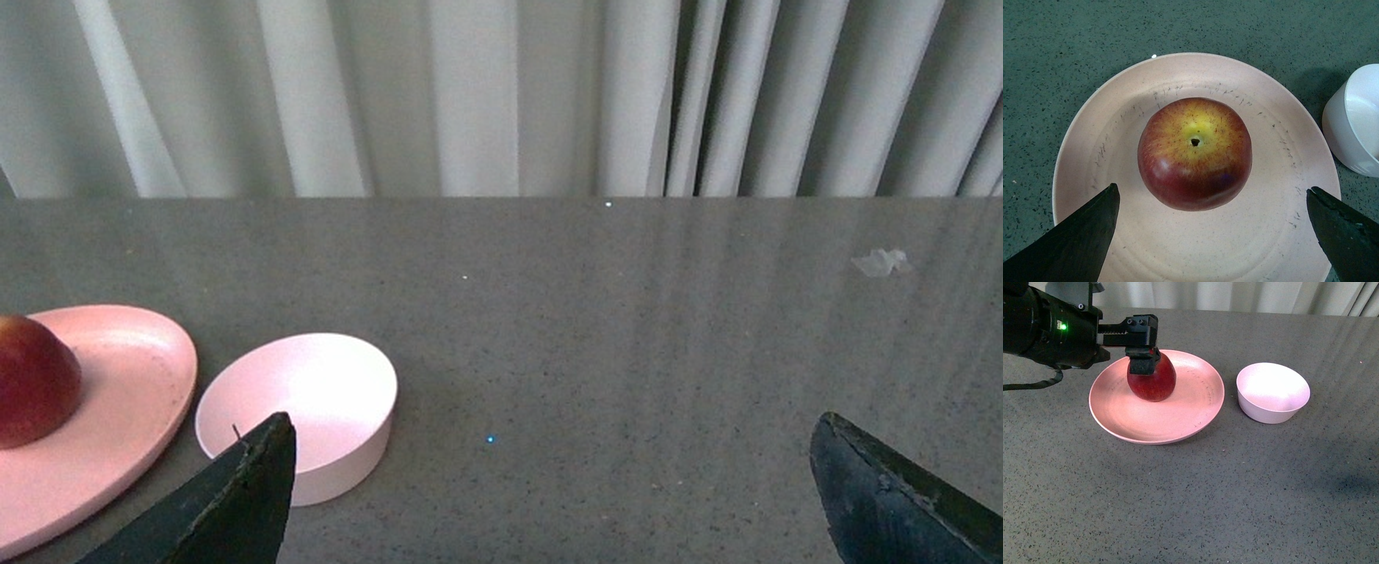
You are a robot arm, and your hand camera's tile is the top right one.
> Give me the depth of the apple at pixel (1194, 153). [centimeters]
The distance between the lens and the apple at pixel (1194, 153) is 12.9 cm.
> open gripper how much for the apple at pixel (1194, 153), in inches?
The width across the apple at pixel (1194, 153) works out to 2.8 in.
